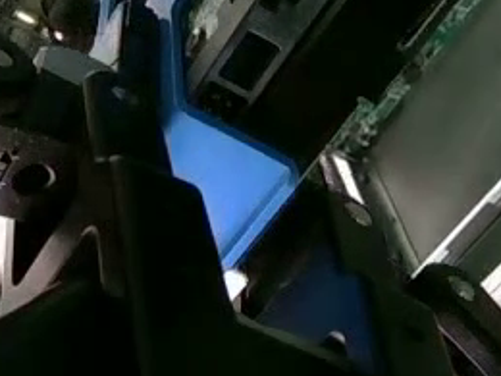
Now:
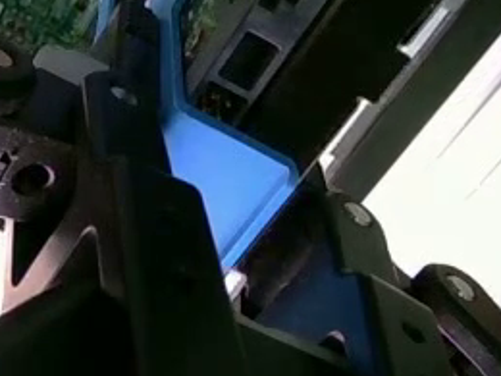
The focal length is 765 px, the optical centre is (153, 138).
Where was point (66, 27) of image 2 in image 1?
hidden
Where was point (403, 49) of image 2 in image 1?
moved
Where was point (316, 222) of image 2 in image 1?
on the gripper
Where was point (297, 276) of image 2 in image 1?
on the gripper
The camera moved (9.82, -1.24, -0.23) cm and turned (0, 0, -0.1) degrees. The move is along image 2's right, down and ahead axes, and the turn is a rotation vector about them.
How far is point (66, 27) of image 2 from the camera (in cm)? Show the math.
In image 1: hidden, so can't triangulate
Estimated depth: about 46.1 cm
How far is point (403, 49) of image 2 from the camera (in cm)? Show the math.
In image 1: it moved, so can't triangulate
Estimated depth: about 13.0 cm
